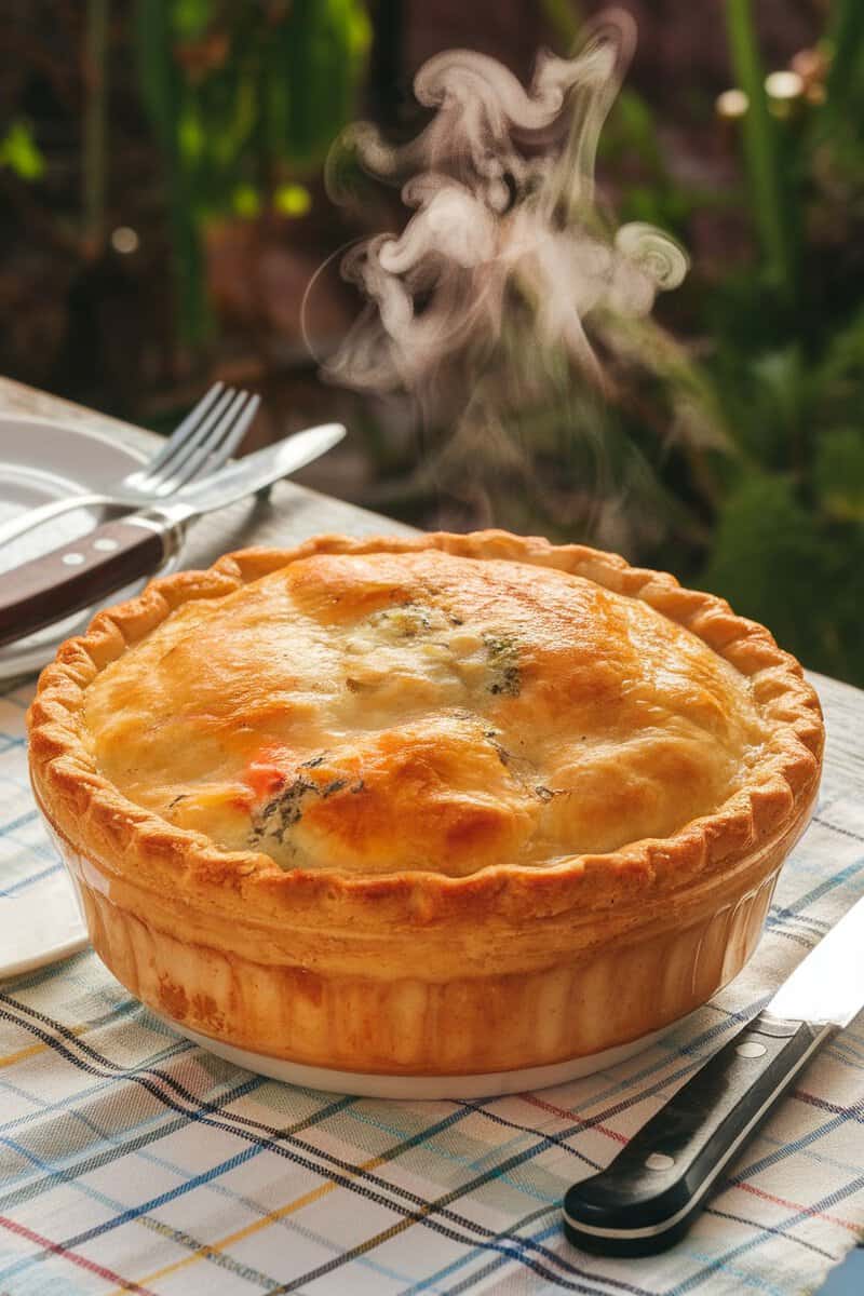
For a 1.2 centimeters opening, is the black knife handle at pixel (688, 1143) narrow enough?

No.

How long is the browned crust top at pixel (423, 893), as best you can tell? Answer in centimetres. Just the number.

22.6

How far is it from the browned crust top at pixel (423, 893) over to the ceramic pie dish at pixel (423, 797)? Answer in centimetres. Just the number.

4.1

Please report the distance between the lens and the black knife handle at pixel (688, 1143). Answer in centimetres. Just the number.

65.8

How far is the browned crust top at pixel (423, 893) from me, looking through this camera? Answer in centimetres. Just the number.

66.0

